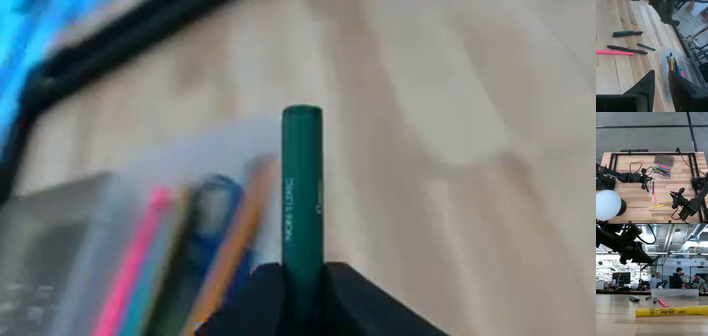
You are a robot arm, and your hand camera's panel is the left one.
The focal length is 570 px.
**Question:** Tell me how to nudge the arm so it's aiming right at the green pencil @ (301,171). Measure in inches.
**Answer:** 0.1 in left, 1.0 in up

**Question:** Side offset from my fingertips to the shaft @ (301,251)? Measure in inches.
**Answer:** 0.1 in left

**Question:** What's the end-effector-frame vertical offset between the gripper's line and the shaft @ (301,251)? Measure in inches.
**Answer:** 0.5 in up

